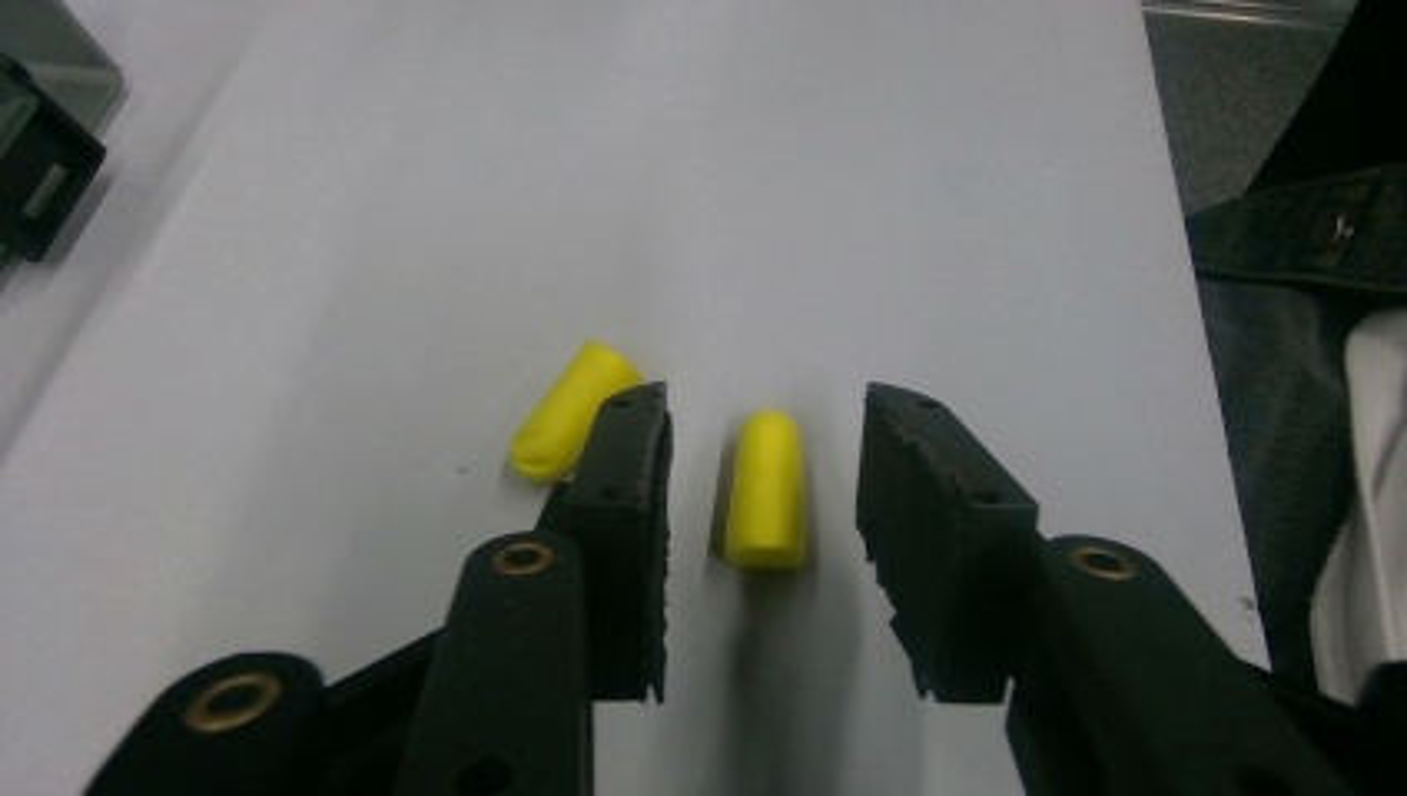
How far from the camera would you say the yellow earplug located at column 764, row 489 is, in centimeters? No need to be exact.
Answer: 11 cm
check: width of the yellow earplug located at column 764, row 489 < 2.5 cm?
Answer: Yes
